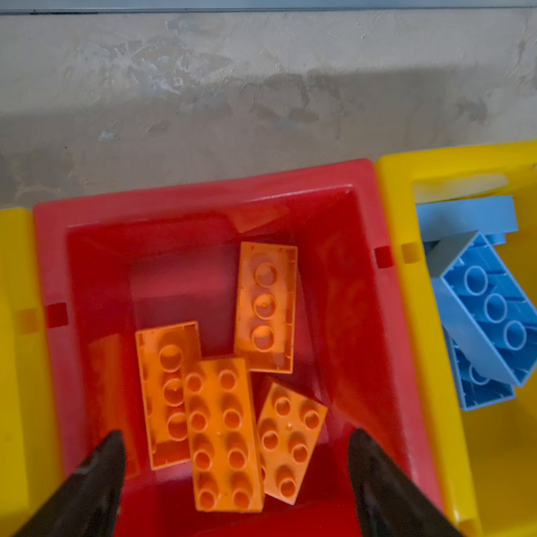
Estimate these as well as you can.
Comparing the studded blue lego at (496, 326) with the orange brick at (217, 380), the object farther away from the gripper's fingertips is the studded blue lego.
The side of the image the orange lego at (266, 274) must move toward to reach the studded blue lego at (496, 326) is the right.
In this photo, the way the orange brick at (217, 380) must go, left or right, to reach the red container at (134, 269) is left.
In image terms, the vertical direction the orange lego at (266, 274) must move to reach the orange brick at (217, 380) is down.
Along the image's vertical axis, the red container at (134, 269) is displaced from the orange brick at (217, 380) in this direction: up.
